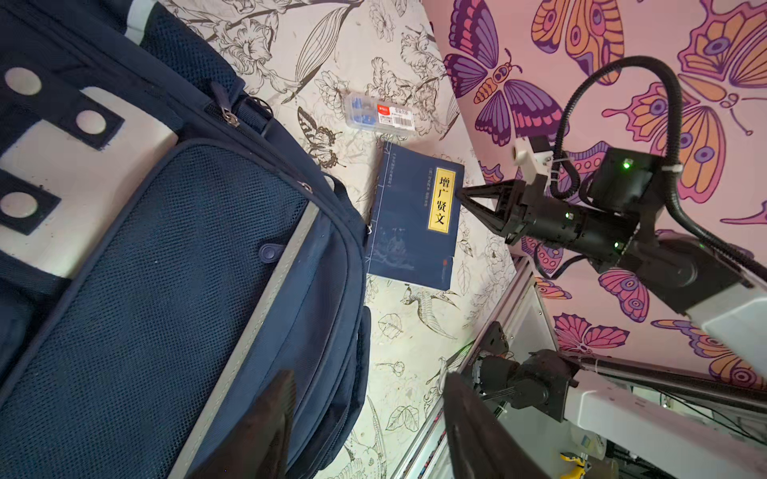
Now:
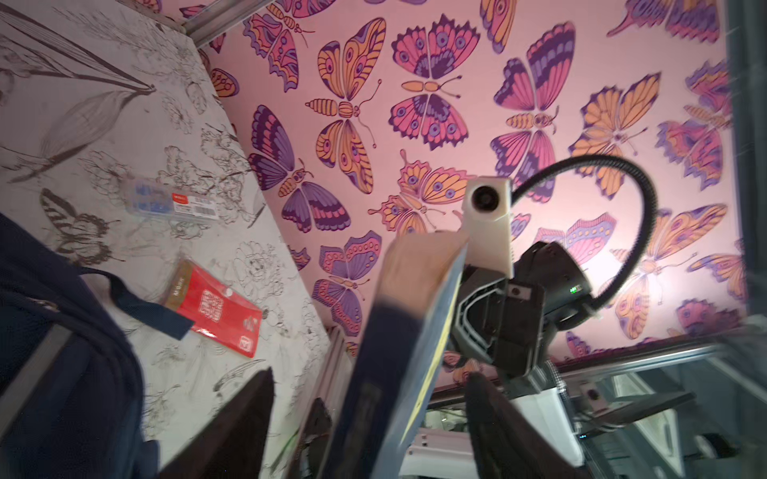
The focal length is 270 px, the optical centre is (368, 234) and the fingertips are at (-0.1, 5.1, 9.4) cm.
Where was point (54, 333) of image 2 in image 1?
[310, 207]
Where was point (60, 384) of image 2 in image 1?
[315, 248]
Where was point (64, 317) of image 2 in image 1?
[315, 199]
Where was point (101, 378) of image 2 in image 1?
[335, 251]
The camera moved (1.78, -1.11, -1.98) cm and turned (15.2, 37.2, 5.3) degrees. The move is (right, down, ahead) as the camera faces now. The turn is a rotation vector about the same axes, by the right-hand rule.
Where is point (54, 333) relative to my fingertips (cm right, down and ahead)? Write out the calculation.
Match in image 1: (310, 207)
Lens distortion: small, but non-square pixels can throw off triangulation
Depth: about 16.9 cm
Right of the camera: about -19.8 cm
Down from the camera: about 5.9 cm
Offset = (right, down, depth) - fingertips = (-19.8, 5.9, 16.9) - (-0.1, 5.1, 9.4) = (-19.7, 0.8, 7.5) cm
Is that point where the fingertips would close? no
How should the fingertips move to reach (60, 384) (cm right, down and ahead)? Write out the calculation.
Match in image 1: (315, 248)
Lens distortion: small, but non-square pixels can throw off triangulation
Depth: about 16.4 cm
Right of the camera: about -18.8 cm
Down from the camera: about 8.7 cm
Offset = (right, down, depth) - fingertips = (-18.8, 8.7, 16.4) - (-0.1, 5.1, 9.4) = (-18.7, 3.6, 7.0) cm
Is that point where the fingertips would close? no
